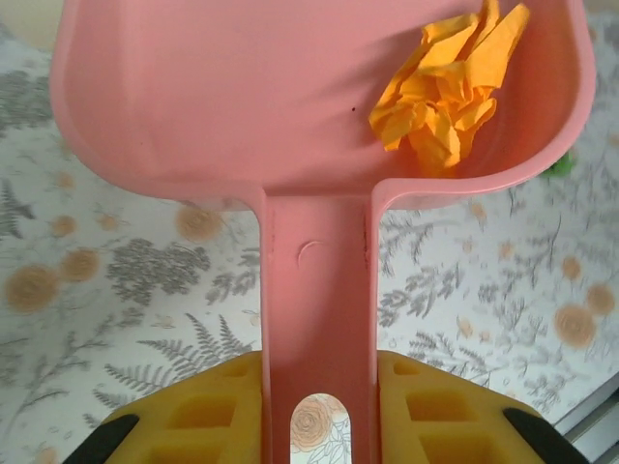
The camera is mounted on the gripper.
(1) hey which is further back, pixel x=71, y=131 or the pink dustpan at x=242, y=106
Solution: The pink dustpan at x=242, y=106
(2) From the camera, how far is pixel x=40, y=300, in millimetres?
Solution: Around 308 mm
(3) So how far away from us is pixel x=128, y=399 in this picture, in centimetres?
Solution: Around 29.4 cm
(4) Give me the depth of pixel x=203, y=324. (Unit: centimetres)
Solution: Around 31.6 cm
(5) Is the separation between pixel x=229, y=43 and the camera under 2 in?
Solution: No
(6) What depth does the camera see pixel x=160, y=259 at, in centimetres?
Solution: Around 32.8 cm
